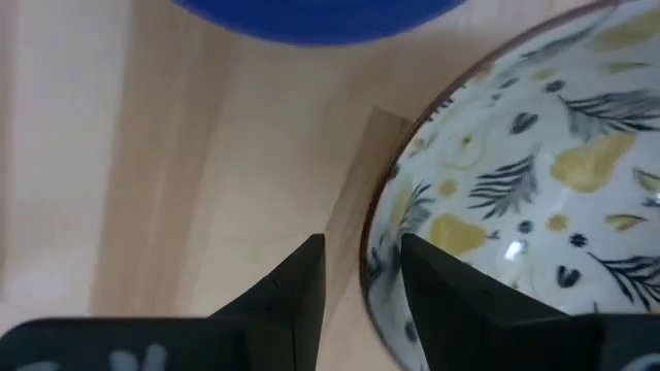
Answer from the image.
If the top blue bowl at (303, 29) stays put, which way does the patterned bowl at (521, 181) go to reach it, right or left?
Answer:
left
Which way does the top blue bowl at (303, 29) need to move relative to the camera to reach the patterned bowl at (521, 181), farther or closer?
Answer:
farther
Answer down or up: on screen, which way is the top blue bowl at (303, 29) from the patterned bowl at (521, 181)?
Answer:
up
